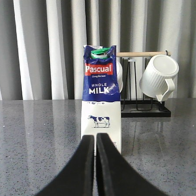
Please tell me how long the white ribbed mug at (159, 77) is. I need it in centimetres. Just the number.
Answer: 11.8
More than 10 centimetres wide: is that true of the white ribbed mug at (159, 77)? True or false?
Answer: false
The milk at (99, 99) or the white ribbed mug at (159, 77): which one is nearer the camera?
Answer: milk
